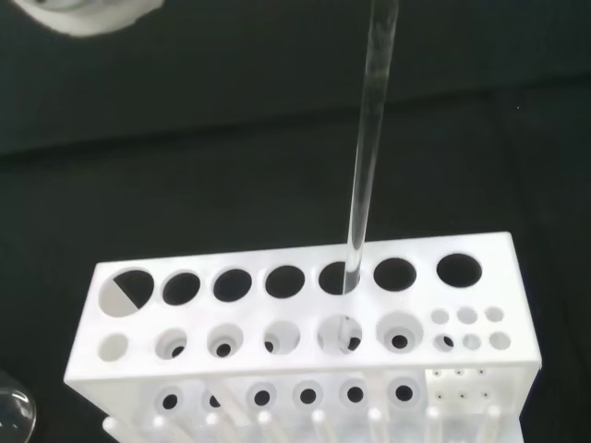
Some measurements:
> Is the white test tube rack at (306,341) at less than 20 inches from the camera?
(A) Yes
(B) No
(A)
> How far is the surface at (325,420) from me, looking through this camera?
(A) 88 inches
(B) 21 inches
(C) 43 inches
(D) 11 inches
(D)
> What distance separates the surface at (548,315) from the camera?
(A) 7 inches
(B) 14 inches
(B)
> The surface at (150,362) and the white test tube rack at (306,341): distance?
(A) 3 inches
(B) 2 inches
(A)
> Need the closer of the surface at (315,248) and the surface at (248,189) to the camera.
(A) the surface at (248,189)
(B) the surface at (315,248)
(B)
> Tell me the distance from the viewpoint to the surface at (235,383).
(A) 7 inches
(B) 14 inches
(B)
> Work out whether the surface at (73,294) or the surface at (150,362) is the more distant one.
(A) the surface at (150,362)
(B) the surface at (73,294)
(B)
